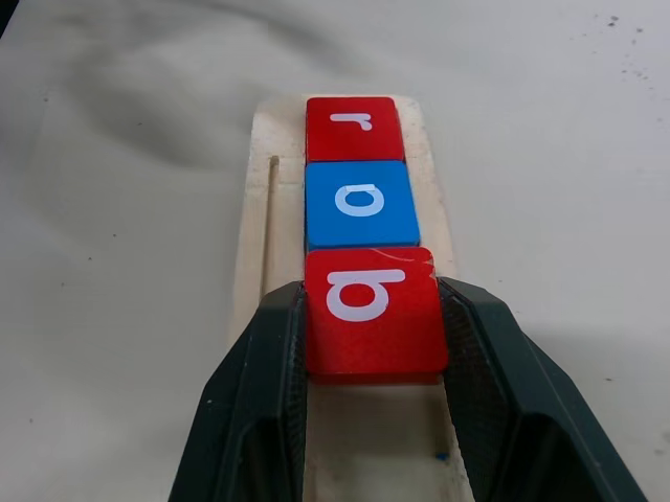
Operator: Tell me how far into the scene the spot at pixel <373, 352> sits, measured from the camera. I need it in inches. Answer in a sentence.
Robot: In camera coordinates, the spot at pixel <373, 352> has a depth of 3.4 in.
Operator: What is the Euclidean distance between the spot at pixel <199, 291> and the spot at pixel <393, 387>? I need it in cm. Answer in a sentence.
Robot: The straight-line distance between the spot at pixel <199, 291> and the spot at pixel <393, 387> is 6.0 cm.
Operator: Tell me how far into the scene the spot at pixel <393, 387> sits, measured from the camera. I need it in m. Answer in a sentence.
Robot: The spot at pixel <393, 387> is at a depth of 0.102 m.
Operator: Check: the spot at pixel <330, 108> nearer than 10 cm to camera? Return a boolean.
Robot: False
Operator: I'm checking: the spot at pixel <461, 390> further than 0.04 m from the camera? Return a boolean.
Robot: True
